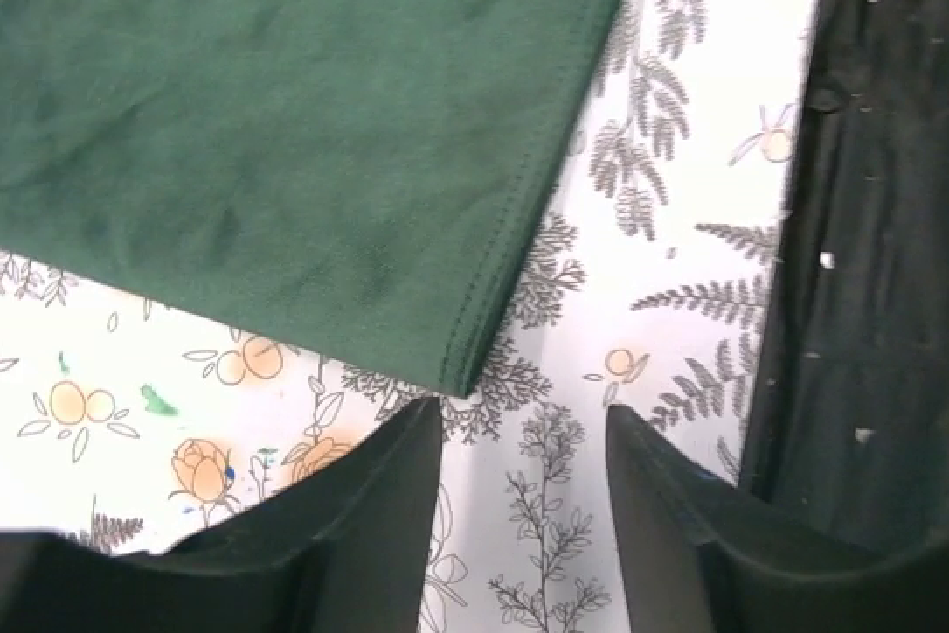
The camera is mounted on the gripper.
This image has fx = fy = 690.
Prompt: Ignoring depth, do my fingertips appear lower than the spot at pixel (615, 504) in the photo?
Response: No.

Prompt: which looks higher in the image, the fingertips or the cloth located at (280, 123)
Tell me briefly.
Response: The cloth located at (280, 123) is higher in the image.

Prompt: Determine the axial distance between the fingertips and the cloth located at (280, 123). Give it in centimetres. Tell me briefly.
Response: Still 8.3 centimetres.

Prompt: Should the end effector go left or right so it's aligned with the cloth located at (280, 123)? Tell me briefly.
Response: For the cloth located at (280, 123), it's left.

